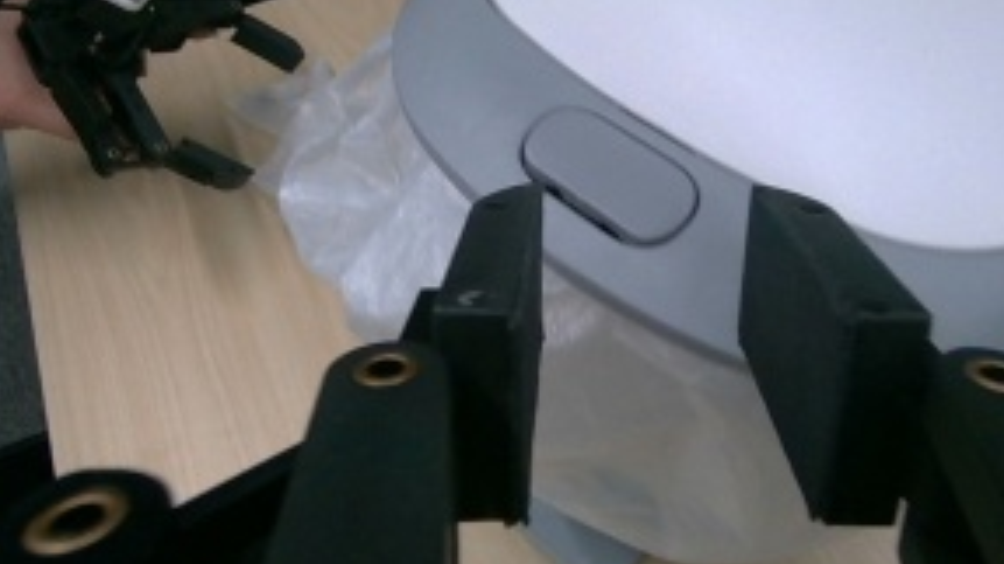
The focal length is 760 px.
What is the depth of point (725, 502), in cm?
19.8
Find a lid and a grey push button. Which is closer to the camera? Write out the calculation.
Lid: at (844, 33), depth ≈ 18.6 cm
Grey push button: at (610, 176), depth ≈ 16.4 cm
Comparison: 16.4 < 18.6
Closer to the camera: grey push button
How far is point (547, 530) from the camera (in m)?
0.325
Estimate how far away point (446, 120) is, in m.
0.178
